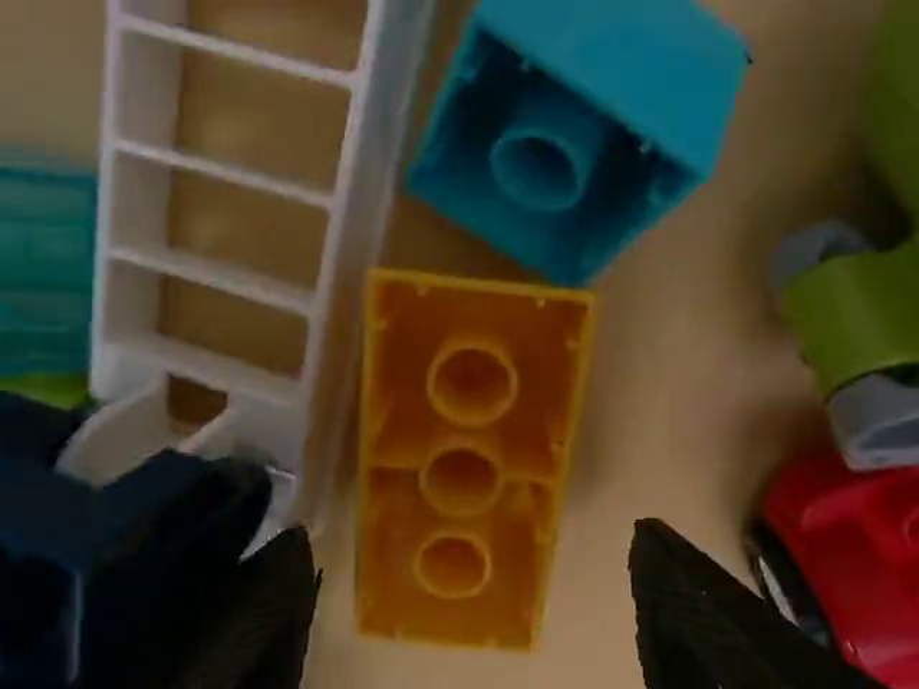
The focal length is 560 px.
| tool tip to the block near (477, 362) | 3.3 cm |
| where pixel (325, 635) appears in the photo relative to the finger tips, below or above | below |
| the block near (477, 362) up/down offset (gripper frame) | up: 3.2 cm |
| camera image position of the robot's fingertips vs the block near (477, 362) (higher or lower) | lower |
